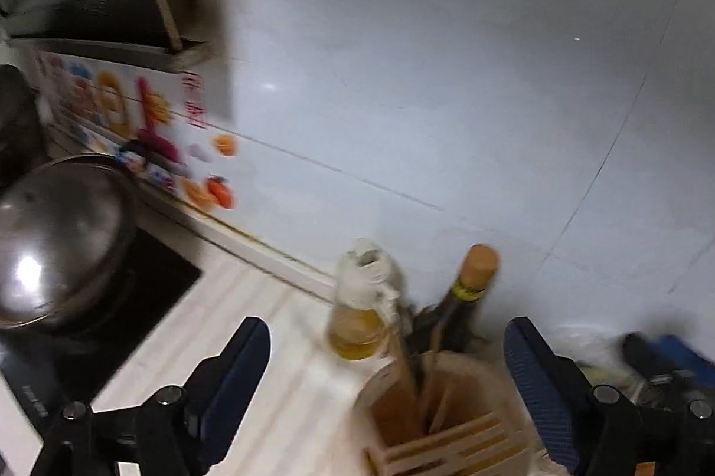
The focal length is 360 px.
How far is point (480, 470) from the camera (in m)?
0.211
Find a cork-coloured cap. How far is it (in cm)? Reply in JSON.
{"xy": [481, 262], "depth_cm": 32.5}
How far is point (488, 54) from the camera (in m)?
0.260
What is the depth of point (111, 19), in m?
0.269
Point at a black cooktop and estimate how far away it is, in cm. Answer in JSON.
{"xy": [87, 350], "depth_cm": 37.2}
